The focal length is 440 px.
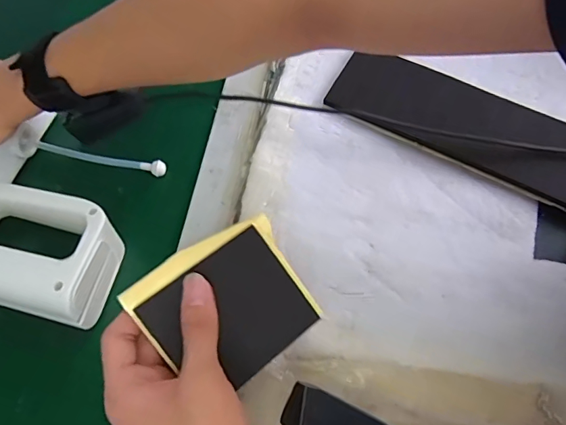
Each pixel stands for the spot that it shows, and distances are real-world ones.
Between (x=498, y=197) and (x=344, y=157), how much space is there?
0.486 ft

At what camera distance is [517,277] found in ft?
1.198

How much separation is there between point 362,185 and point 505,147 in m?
0.141

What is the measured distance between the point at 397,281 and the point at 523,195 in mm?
150

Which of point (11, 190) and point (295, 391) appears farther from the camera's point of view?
point (11, 190)

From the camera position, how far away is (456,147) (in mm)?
415

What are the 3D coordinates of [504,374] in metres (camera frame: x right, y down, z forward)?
(0.173, 0.126, 0.333)

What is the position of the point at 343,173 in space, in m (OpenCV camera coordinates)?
(0.057, -0.036, 0.407)

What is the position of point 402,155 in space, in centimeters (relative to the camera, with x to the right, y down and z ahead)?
(11.3, -5.4, 41.3)

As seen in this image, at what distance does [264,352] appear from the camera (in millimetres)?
311

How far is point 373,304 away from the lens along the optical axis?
362mm

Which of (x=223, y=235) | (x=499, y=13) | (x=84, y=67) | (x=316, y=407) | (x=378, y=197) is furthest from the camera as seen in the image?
(x=378, y=197)

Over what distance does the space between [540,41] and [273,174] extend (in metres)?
0.241

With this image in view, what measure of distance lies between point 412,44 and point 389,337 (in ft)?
0.724

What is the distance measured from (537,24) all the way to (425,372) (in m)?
0.252

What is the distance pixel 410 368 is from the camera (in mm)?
338

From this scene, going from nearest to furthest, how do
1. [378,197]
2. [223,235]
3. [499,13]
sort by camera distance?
[499,13]
[223,235]
[378,197]

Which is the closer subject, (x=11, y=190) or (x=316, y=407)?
(x=316, y=407)

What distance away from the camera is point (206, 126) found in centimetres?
42.3

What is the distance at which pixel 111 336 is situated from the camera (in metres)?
0.280

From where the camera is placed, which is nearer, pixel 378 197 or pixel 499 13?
pixel 499 13

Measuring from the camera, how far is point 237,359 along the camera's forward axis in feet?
0.996

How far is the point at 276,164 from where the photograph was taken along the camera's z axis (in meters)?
0.410
